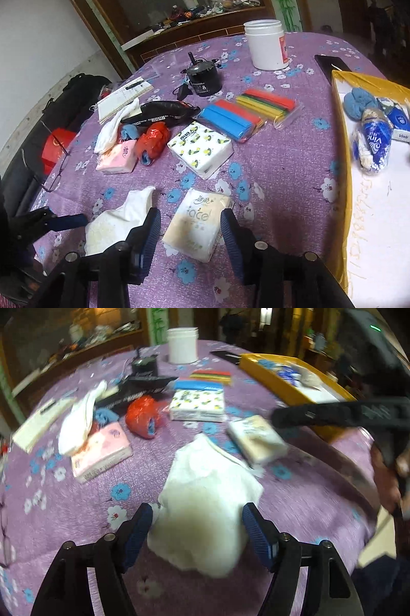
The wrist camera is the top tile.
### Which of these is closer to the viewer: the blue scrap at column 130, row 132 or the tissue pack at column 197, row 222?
The tissue pack.

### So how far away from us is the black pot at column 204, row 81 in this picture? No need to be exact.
About 12 inches.

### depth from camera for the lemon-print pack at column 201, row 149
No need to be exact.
About 8 inches.

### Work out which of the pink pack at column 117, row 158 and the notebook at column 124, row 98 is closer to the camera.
The pink pack.

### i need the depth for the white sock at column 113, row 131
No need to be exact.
About 10 inches.

